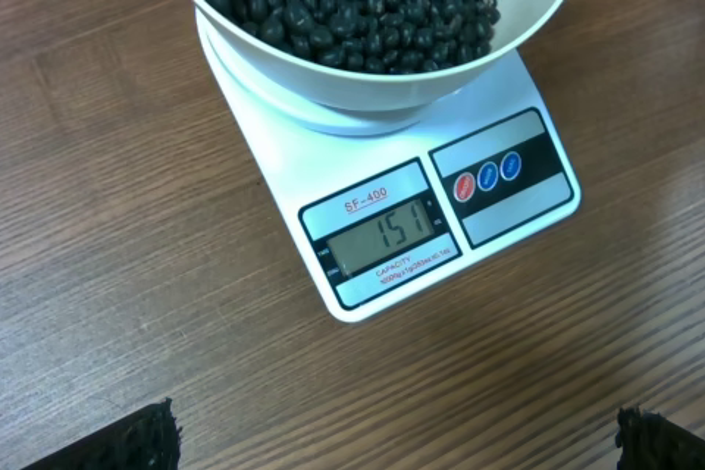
**With respect to the gripper, is the bowl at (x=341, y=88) located on the left or on the right?
[A] right
[B] left**
B

**For the fingertips to meet the scale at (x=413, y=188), what sideways, vertical and forward/back shift is required?**
right 0.1 inches / up 0.0 inches / forward 6.5 inches

**What is the separation between the fingertips and the display?
[A] 12.5 inches
[B] 6.1 inches**
B

**What is the projected distance from the fingertips to the bowl along the approach direction?
[A] 8.9 inches
[B] 18.8 inches
[C] 4.2 inches
[D] 2.0 inches**
C

